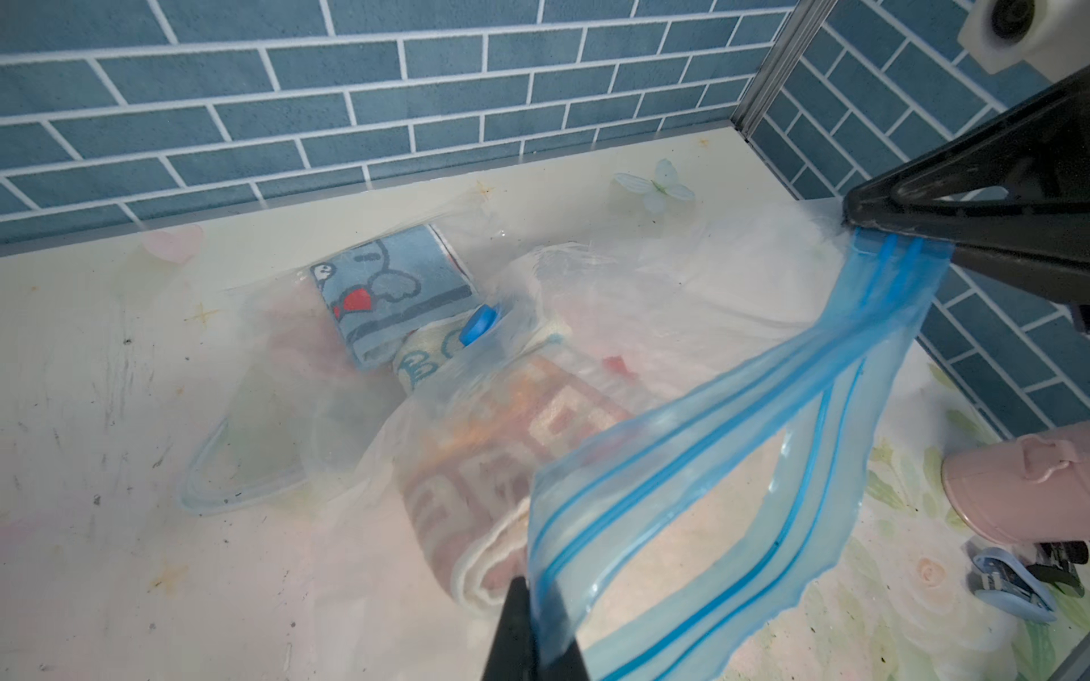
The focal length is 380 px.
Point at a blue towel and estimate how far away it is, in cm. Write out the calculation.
Position in the image: (392, 285)
Opposite edges: (336, 320), (456, 262)
Apparent size = sqrt((456 - 336)**2 + (320 - 262)**2) = 133 px
Physical size ~ 13.1 cm
Distance from the camera = focal length * physical size / apparent size = 380 * 13.1 / 133 = 37.4 cm
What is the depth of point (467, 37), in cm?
39.4
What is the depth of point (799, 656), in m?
0.324
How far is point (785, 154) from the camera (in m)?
0.638
